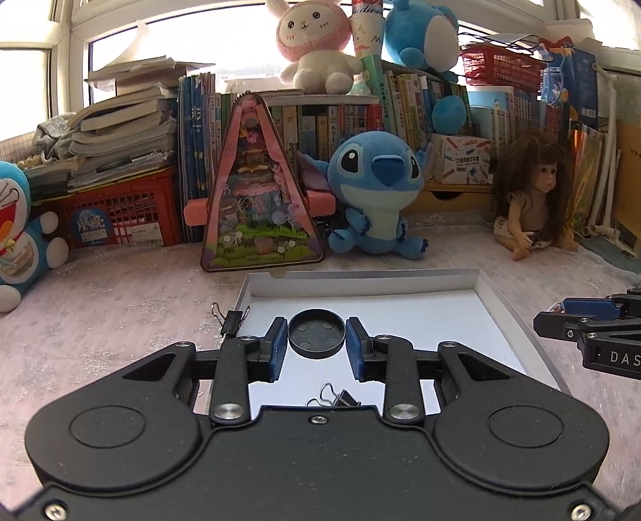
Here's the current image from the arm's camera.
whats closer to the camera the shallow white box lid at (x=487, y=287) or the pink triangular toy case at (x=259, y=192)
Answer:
The shallow white box lid.
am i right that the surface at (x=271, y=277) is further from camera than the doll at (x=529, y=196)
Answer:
No.
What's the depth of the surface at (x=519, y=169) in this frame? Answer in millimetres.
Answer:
445 millimetres.
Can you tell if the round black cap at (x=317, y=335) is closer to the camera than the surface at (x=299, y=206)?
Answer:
Yes.
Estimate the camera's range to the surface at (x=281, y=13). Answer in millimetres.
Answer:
491 millimetres.
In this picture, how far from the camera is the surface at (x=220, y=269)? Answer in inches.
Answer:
16.8 inches.
